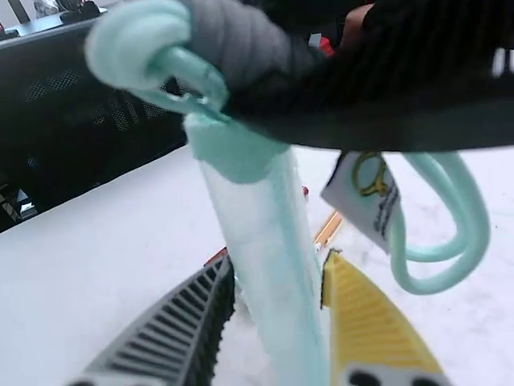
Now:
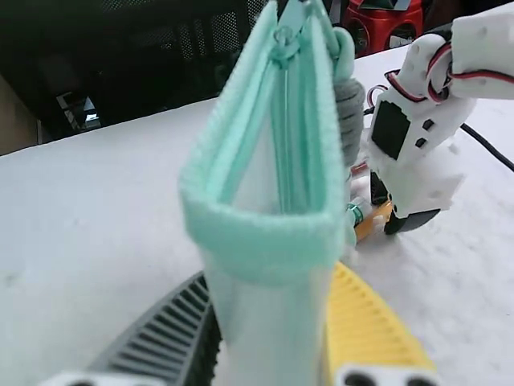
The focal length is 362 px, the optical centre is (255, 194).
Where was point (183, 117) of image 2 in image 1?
[123, 187]
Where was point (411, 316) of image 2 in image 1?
hidden
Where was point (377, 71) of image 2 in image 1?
hidden
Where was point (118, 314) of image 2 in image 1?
out of view
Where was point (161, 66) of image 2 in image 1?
[95, 141]
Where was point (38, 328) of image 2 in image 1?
out of view
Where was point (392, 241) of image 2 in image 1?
hidden
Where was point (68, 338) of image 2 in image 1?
out of view
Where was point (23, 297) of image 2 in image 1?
out of view
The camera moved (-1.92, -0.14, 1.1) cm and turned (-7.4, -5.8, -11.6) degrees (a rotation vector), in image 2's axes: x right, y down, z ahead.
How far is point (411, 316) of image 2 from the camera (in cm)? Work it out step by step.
Same point in image 1: hidden, so can't triangulate
Depth ≈ 26.4 cm
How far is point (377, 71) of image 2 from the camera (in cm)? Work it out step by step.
Same point in image 1: hidden, so can't triangulate
Depth ≈ 52.9 cm
